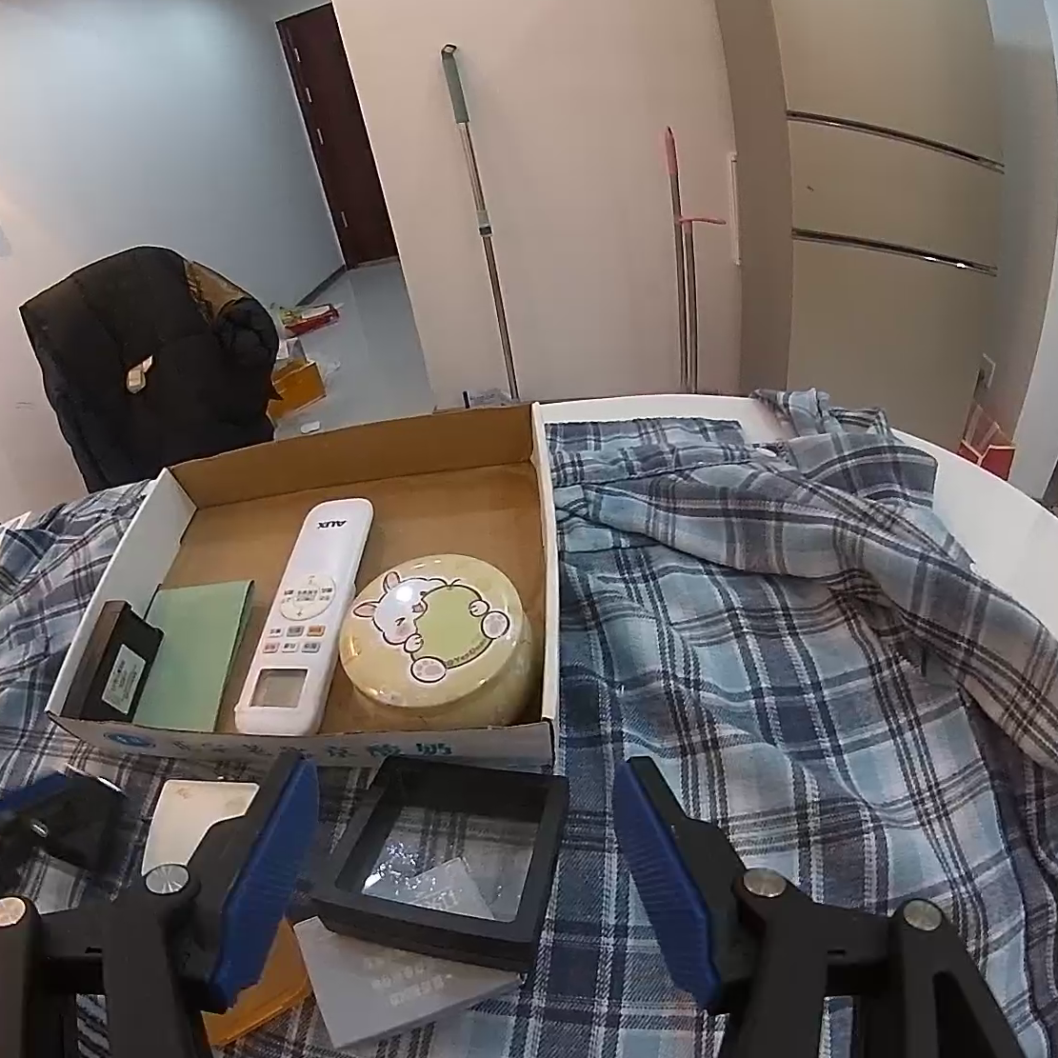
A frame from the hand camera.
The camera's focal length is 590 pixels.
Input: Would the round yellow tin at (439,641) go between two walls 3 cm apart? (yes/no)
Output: no
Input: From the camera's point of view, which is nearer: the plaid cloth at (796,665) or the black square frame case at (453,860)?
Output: black square frame case
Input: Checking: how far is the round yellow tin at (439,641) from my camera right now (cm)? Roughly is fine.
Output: 20
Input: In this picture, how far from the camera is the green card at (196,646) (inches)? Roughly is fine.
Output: 11
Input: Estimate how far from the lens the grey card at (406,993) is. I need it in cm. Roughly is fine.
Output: 15
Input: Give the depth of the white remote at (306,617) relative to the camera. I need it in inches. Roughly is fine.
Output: 11
